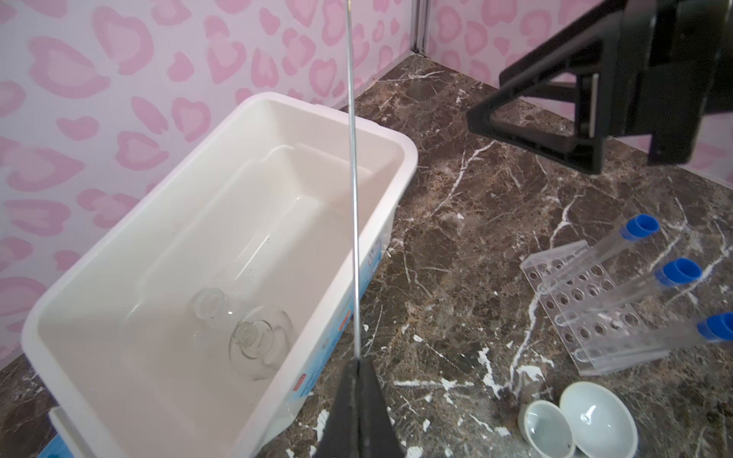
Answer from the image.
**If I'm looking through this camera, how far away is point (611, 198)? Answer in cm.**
Roughly 39.1 cm

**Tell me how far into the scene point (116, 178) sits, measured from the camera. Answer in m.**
Roughly 0.386 m

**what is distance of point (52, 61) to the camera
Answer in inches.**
Roughly 11.3 in

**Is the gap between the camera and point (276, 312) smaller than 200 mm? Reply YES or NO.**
NO

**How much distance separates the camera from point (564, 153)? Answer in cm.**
Roughly 14.3 cm

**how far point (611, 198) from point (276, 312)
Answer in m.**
Roughly 0.527 m

